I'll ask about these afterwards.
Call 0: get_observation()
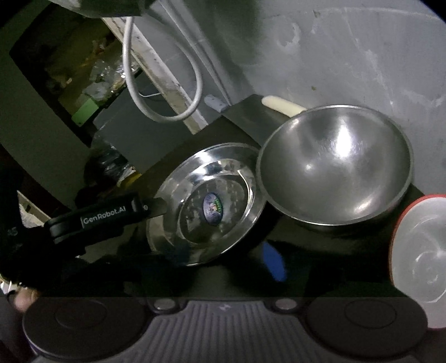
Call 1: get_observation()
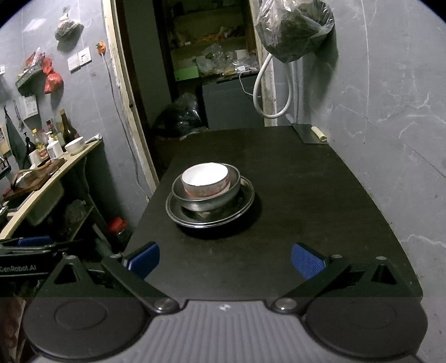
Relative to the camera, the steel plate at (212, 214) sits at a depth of thirty-four centimetres.
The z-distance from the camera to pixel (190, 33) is one hundred sixty centimetres.
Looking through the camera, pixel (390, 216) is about thirty centimetres away.
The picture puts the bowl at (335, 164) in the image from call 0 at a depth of sixteen centimetres.
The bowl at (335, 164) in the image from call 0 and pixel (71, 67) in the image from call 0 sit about one hundred ninety-four centimetres from each other.
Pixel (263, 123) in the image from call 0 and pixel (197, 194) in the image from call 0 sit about thirteen centimetres from each other.
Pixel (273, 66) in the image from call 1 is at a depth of eighty-one centimetres.
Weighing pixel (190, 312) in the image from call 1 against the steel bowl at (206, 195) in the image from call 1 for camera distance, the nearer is pixel (190, 312) in the image from call 1.
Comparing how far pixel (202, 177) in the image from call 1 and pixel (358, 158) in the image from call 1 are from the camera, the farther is pixel (358, 158) in the image from call 1.
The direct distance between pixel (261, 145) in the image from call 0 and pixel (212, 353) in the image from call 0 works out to twenty-four centimetres.
